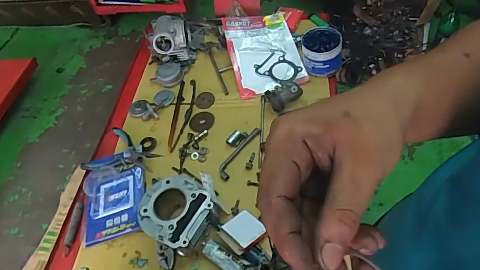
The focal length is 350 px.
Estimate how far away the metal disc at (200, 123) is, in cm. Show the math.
Edge pixels: (189, 122), (214, 122)
Real size ~ 6.2 cm
Size in pixels = 214 - 189 = 25 px
Depth = focal length * real size / size in pixels = 350 * 6.2 / 25 = 86.8 cm
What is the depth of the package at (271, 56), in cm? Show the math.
Edge pixels: (232, 17), (254, 98)
Real size ~ 23.5 cm
Size in pixels = sqrt((254 - 232)**2 + (98 - 17)**2) = 84 px
Depth = focal length * real size / size in pixels = 350 * 23.5 / 84 = 97.9 cm
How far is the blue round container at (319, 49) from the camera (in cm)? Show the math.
Edge pixels: (321, 26), (321, 77)
Real size ~ 13.3 cm
Size in pixels = 77 - 26 = 51 px
Depth = focal length * real size / size in pixels = 350 * 13.3 / 51 = 91.3 cm
